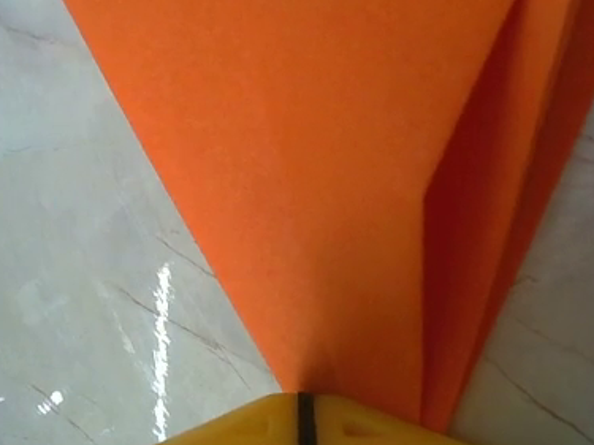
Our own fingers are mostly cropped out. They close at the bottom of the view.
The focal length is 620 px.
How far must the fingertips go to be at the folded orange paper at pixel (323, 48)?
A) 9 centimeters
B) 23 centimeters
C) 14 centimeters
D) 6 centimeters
D
